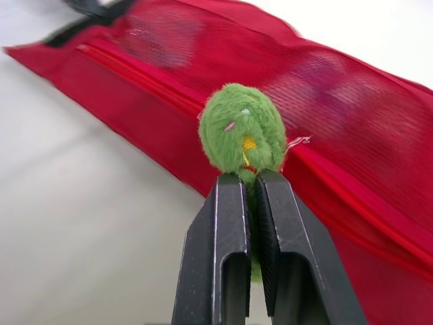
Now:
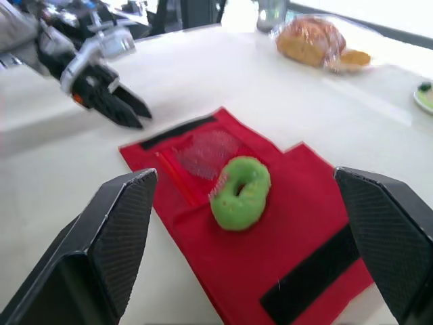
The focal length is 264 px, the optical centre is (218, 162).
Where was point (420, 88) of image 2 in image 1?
out of view
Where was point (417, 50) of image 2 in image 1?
out of view
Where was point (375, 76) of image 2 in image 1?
out of view
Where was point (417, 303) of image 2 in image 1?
on the gripper
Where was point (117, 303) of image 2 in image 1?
on the gripper
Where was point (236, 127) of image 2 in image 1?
out of view
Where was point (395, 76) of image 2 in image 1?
out of view
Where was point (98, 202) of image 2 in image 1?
on the gripper
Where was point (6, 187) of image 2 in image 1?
out of view
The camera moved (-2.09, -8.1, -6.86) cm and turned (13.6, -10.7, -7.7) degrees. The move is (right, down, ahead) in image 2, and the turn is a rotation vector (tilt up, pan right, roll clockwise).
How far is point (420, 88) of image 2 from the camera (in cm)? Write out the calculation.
In image 1: out of view, so can't triangulate
Estimated depth ≈ 46.2 cm
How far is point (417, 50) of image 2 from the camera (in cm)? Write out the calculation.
In image 1: out of view, so can't triangulate
Estimated depth ≈ 64.4 cm
